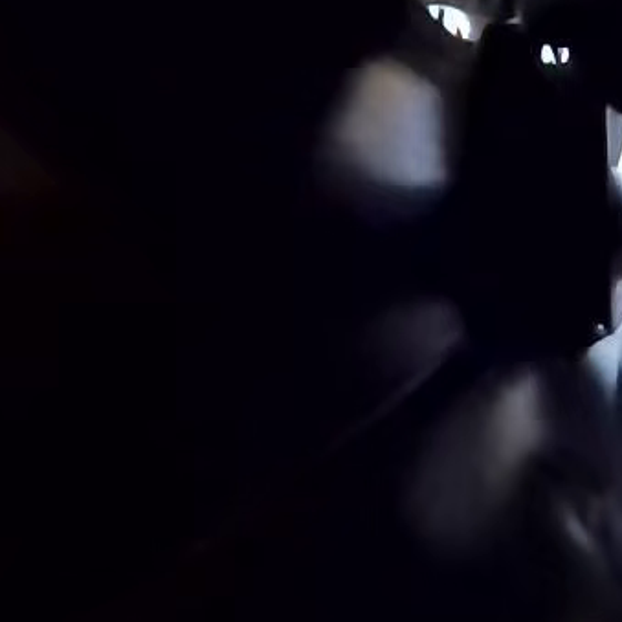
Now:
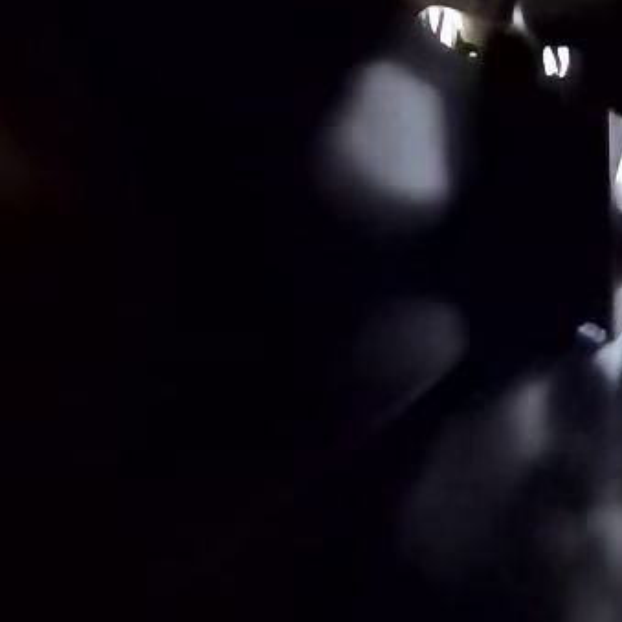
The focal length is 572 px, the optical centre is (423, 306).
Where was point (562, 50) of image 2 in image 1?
on the gripper
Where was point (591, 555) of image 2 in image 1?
on the gripper
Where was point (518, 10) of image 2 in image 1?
on the gripper
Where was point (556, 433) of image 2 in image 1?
on the gripper
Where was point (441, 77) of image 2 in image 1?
on the gripper
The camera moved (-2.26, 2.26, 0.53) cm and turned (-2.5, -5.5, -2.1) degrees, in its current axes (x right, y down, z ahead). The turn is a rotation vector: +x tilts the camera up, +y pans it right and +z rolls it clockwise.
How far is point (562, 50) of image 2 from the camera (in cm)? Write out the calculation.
Match in image 1: it moves with the camera, so can't triangulate
Depth by eye ≈ 7.8 cm
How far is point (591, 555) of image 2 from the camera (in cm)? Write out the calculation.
Match in image 1: it moves with the camera, so can't triangulate
Depth by eye ≈ 6.9 cm
